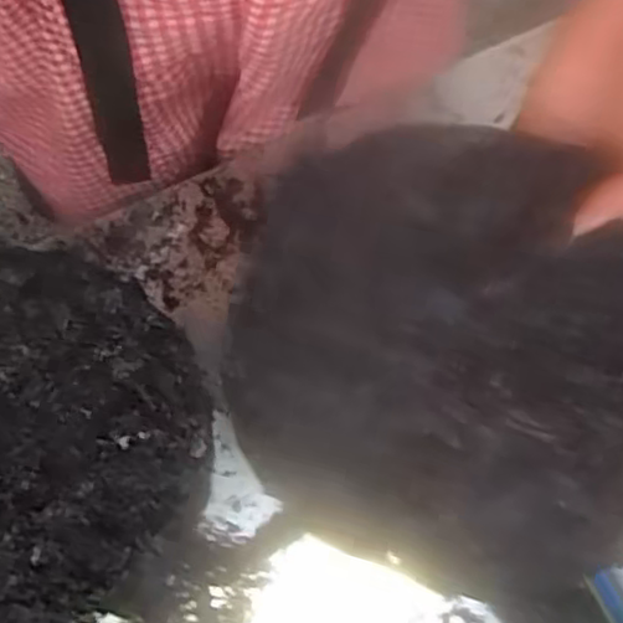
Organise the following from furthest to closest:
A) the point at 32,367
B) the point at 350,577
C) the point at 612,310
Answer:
1. the point at 350,577
2. the point at 32,367
3. the point at 612,310

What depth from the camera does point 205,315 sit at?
1.871 ft

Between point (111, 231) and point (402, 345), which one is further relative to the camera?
point (111, 231)

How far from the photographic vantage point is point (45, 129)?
585 millimetres

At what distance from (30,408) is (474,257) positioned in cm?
25.1

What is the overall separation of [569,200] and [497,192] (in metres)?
0.03

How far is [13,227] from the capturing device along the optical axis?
4.020ft

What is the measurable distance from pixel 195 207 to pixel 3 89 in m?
0.17

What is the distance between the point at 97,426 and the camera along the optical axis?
1.456ft

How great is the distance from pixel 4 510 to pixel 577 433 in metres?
0.29

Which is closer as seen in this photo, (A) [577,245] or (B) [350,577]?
(A) [577,245]

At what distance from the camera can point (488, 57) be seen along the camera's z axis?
0.62m

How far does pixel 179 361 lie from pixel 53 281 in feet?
0.28

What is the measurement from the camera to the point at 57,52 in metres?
0.45

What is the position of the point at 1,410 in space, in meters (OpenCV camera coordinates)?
(-0.174, 0.056, 0.434)

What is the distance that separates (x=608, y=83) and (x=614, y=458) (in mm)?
150

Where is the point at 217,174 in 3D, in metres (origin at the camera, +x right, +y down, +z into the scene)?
(-0.070, -0.101, 0.585)

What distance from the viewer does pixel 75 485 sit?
435 mm

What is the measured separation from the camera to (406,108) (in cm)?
59.1

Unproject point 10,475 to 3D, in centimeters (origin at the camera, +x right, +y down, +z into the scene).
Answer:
(-16.6, 9.1, 42.8)

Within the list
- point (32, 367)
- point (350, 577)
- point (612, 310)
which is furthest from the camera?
point (350, 577)

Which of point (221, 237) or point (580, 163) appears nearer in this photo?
point (580, 163)

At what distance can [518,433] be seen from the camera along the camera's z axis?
0.35 meters
